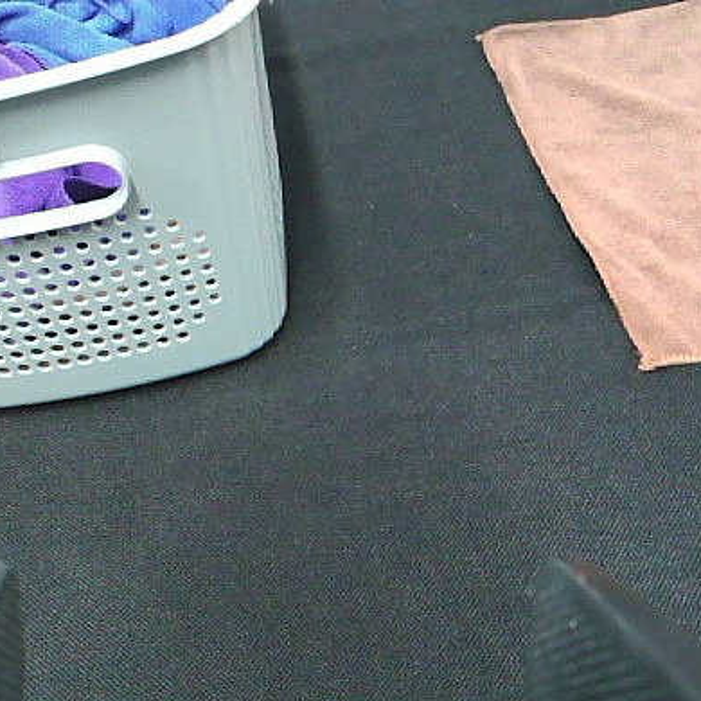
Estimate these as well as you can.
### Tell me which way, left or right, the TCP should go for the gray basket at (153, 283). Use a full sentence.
From the hand's current position, the gray basket at (153, 283) is to the left.

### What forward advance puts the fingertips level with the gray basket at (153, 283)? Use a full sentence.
The forward distance from the fingertips along the tool axis to the gray basket at (153, 283) is 0.30m.

